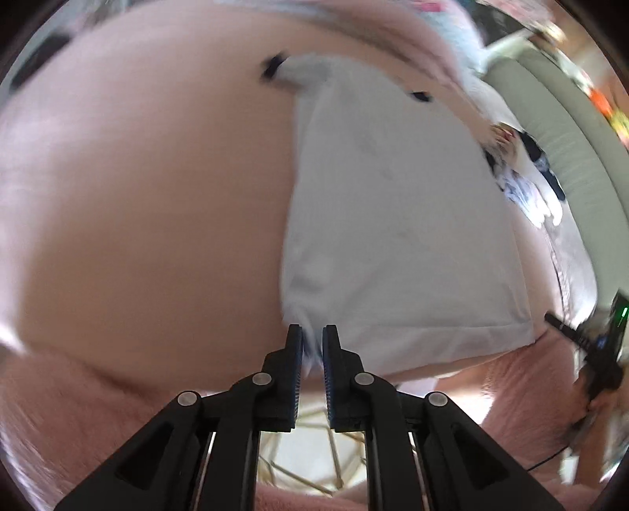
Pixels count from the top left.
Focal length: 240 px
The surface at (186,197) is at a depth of 19 centimeters.
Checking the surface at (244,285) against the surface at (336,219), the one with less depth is the surface at (244,285).
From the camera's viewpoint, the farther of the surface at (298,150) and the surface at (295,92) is the surface at (295,92).
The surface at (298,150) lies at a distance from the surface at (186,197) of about 13 centimeters.
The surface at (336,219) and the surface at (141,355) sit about 20 centimeters from each other.
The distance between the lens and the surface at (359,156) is 25 centimeters.
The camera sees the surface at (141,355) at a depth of 14 centimeters.
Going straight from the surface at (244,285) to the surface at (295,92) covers 28 centimeters.
